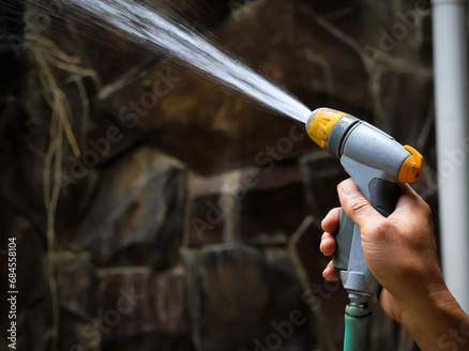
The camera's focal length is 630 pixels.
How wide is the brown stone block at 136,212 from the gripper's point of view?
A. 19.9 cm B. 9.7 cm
A. 19.9 cm
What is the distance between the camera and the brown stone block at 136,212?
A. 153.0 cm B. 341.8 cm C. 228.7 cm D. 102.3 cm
D. 102.3 cm
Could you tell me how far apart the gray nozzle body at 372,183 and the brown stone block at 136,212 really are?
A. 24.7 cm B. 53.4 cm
B. 53.4 cm
